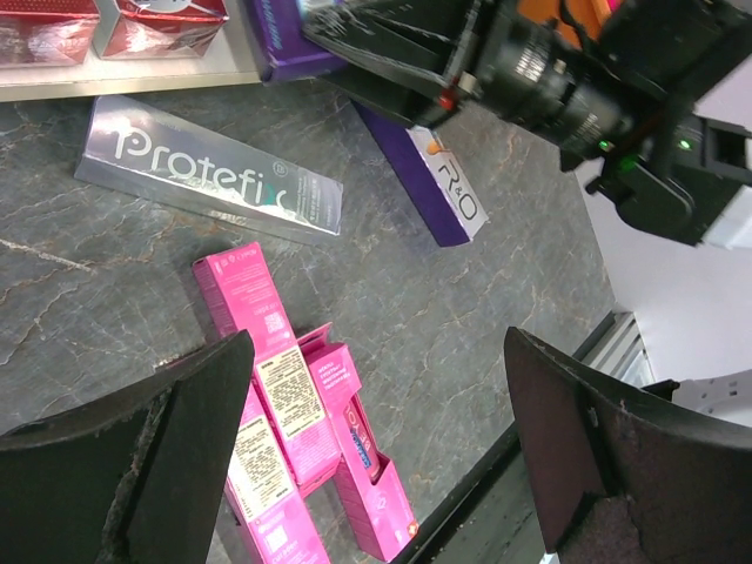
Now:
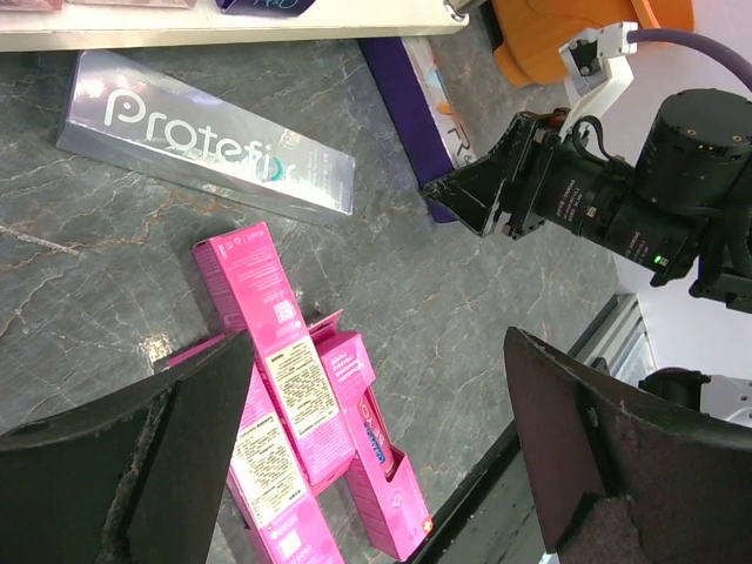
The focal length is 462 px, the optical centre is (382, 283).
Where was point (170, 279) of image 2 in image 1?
[172, 293]
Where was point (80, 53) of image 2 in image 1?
[96, 98]
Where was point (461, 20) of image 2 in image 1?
hidden
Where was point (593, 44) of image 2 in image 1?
moved
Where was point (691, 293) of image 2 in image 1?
moved
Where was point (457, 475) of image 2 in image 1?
[446, 484]
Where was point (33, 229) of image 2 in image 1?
[52, 249]
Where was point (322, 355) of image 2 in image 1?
[310, 364]
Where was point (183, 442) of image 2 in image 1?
on the gripper
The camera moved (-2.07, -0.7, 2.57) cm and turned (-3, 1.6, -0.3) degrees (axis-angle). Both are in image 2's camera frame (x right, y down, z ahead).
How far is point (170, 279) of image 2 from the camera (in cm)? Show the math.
Same point in image 1: (172, 293)
Lens distortion: small
Without the rotation = (172, 293) rotated by (3, -1.6, 0.3) degrees = (156, 268)
Shift in x = 156 - 170 = -14 px
Pixels from centre = 156 - 382 = -226 px
Depth = (focal length · move right - pixels from centre · move ahead) / shift = (462 · (-2.07) - (-226) · 2.57) / (-14) = (-956.34 - (-580.82)) / (-14) = -375.52 / (-14) = 26.8 cm
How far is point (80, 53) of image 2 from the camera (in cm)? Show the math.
Same point in image 1: (96, 98)
Lens distortion: small
Without the rotation = (96, 98) rotated by (3, -1.6, 0.3) degrees = (72, 64)
Shift in y = 64 - 53 = 11 px
Pixels from centre = 64 - 283 = -219 px
Depth = (focal length · move down - pixels from centre · move ahead) / shift = (462 · (-0.7) - (-219) · 2.57) / 11 = (-323.4 - (-562.83)) / 11 = 239.43 / 11 = 21.8 cm
